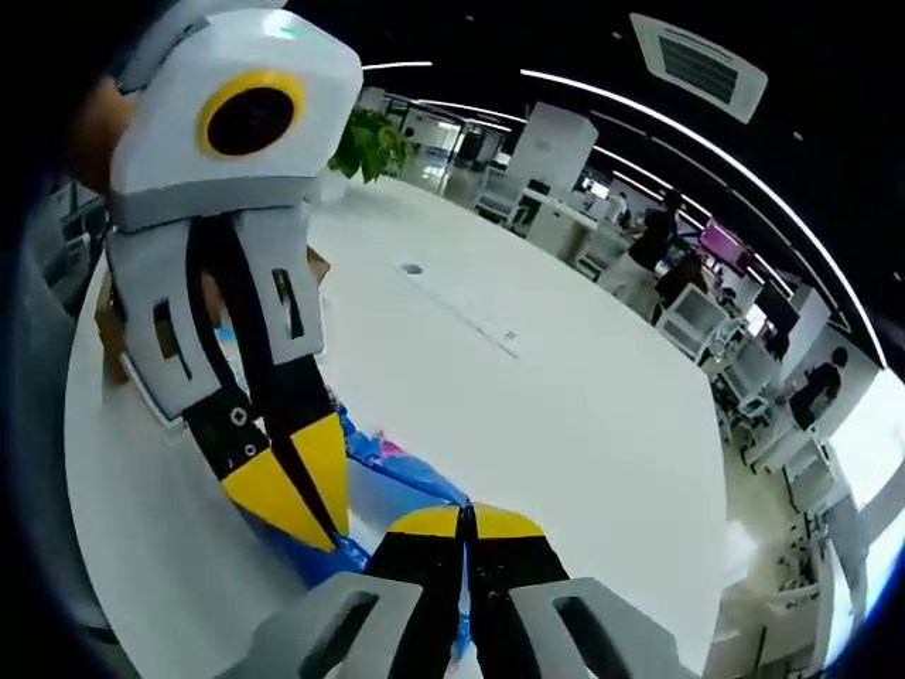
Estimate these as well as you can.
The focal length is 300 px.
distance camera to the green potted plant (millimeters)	555
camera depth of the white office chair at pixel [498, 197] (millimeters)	2936
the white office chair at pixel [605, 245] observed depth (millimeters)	2458
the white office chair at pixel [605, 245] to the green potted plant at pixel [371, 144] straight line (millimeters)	2528
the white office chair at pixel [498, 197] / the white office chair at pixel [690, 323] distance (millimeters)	2341
